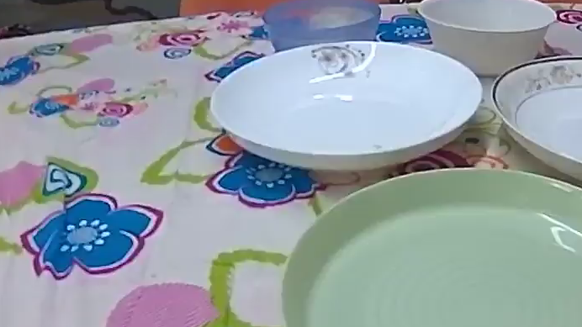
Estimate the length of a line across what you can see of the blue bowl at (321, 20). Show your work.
Real size ≈ 9.5 cm
Edges: (266, 27), (380, 14)
Size in the image = √((380 − 266)² + (27 − 14)²) = 115 px
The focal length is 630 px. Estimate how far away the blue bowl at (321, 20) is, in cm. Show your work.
Depth = focal length × real size ÷ size in the image = 630 × 9.5 ÷ 115 = 52.0 cm
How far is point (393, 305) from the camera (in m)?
0.276
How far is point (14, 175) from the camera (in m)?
0.395
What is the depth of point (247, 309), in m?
0.280
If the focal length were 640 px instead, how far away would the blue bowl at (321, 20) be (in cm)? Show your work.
Depth = focal length × real size ÷ size in the image = 640 × 9.5 ÷ 115 = 52.9 cm
